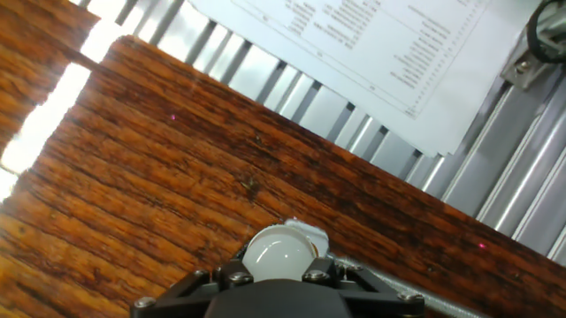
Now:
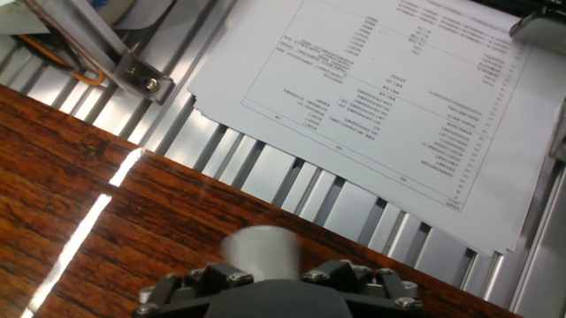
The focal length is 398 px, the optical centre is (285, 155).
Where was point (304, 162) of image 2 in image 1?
[286, 64]
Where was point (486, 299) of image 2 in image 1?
[423, 189]
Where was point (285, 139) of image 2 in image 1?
[271, 41]
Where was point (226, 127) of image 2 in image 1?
[216, 23]
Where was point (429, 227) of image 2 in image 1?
[387, 130]
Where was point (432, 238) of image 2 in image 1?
[388, 139]
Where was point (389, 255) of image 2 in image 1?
[351, 150]
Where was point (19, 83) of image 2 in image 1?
out of view
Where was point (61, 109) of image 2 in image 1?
out of view
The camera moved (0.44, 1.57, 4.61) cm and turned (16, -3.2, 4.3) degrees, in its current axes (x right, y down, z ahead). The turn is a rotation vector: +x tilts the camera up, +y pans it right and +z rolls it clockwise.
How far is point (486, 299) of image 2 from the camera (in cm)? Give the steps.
Match in image 1: (423, 189)
Lens distortion: small
Without the rotation = (423, 189) rotated by (-16, 3.2, -4.3) degrees = (465, 296)
Parallax in x = 465 - 486 = -21 px
Pixels from centre = 465 - 285 = 180 px
Depth = (focal length * move right - pixels from centre * move ahead) / parallax = (398 * 0.44 - 180 * 4.61) / (-21) = (175.12 - 829.8) / (-21) = -654.68 / (-21) = 31.2 cm
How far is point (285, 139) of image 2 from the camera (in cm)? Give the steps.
Match in image 1: (271, 41)
Lens distortion: small
Without the rotation = (271, 41) rotated by (-16, 3.2, -4.3) degrees = (289, 156)
Parallax in y = 156 - 139 = 17 px
Pixels from centre = 156 - 155 = 1 px
Depth = (focal length * move down - pixels from centre * move ahead) / parallax = (398 * 1.57 - 1 * 4.61) / 17 = (624.86 - 4.61) / 17 = 620.25 / 17 = 36.5 cm
